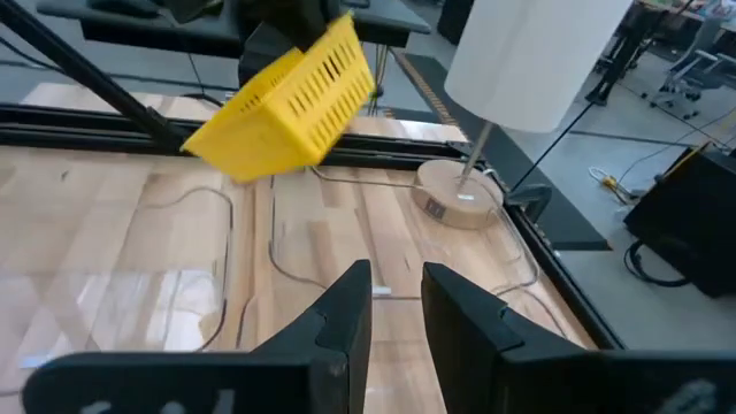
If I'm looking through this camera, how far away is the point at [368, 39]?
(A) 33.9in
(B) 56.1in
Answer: A
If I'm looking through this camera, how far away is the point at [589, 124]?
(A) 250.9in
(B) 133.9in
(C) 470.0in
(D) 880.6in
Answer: B
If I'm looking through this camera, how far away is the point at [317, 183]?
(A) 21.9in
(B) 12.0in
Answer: A
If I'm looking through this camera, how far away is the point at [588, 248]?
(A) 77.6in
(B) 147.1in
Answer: A
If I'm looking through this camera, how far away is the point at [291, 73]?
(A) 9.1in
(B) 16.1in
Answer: A
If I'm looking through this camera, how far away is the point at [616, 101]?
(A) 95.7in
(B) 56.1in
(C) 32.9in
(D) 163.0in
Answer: D
